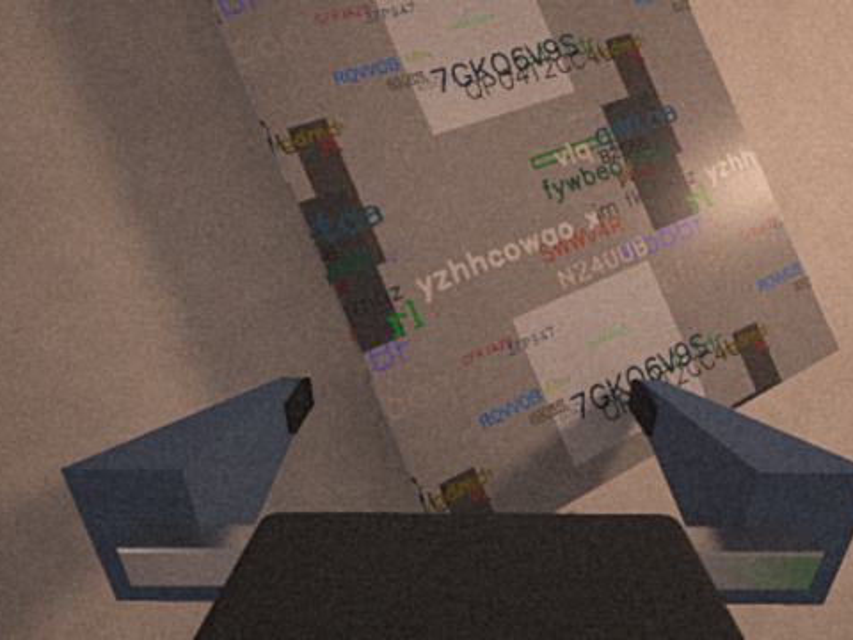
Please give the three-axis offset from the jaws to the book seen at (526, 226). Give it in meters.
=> 0.017 m right, 0.046 m up, 0.019 m forward
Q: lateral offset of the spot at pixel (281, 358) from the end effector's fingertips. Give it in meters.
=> 0.062 m left
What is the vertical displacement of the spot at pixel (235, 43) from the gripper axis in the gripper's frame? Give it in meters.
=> 0.094 m up
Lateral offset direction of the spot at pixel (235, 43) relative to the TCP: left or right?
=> left
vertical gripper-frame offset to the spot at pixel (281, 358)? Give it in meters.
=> 0.004 m up
